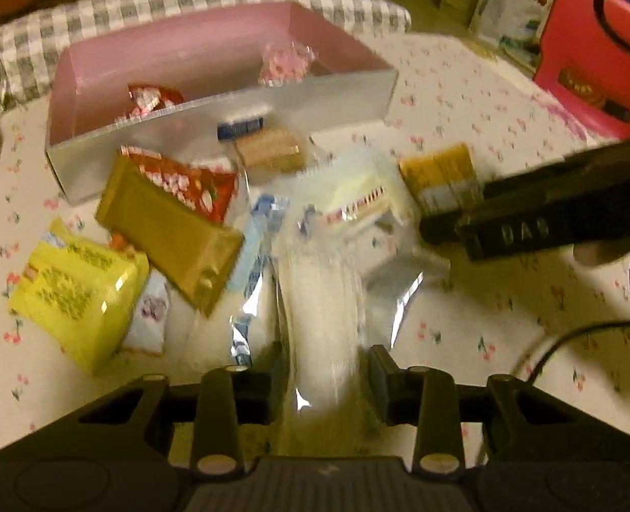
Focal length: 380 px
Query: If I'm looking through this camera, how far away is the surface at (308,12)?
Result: Maybe 33.3 cm.
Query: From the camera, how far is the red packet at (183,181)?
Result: Maybe 19.4 cm.
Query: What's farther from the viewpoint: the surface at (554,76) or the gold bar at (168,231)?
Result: That's the surface at (554,76).
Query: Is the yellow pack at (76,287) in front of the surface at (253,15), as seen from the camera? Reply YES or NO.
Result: YES
